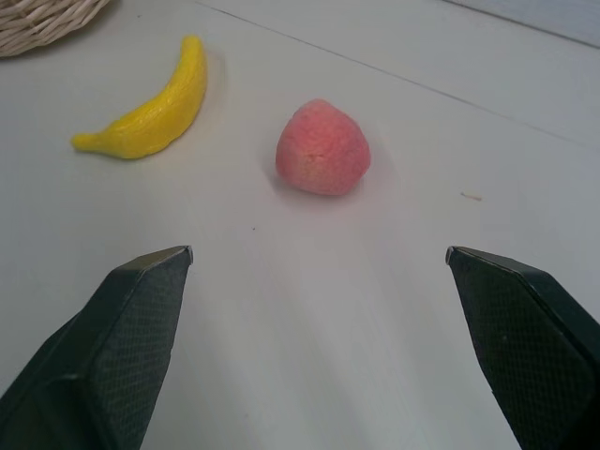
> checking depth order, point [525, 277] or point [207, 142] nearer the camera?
point [525, 277]
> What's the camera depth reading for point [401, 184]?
0.279 m
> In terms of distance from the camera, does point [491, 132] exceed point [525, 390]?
yes
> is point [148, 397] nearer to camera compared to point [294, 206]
yes
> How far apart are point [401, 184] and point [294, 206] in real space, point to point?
0.083 m
